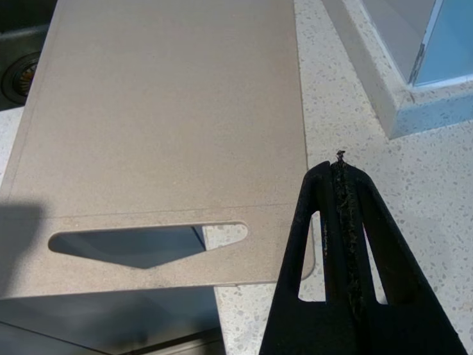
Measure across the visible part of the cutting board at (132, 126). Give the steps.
True size ≈ 24.2 cm
Edges: (17, 133), (302, 116)
Apparent size = √((302 − 17)² + (133 − 116)²) = 286 px
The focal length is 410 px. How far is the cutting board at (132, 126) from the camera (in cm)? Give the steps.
Depth = focal length × true size / apparent size = 410 × 24.2 / 286 = 34.7 cm
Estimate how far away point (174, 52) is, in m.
0.38
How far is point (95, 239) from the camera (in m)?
0.31
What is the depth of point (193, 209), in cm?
31.3
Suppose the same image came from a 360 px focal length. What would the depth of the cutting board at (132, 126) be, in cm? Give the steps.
Depth = focal length × true size / apparent size = 360 × 24.2 / 286 = 30.5 cm
